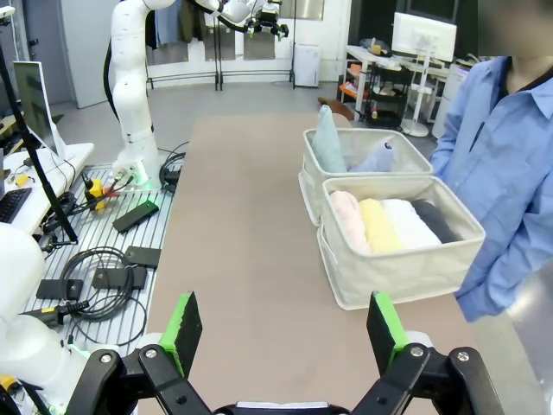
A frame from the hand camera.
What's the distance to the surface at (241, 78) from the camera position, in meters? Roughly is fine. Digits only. 4.13
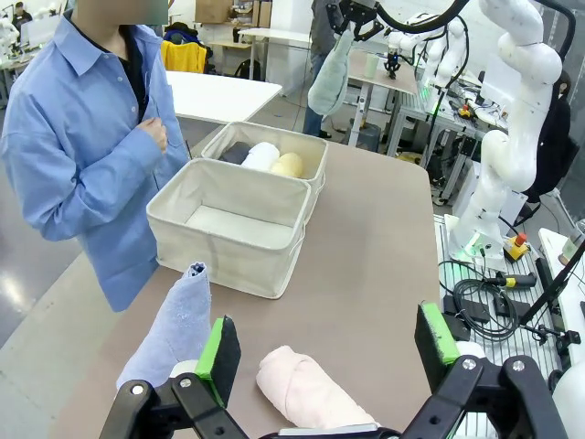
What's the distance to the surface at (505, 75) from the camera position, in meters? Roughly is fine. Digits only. 1.87
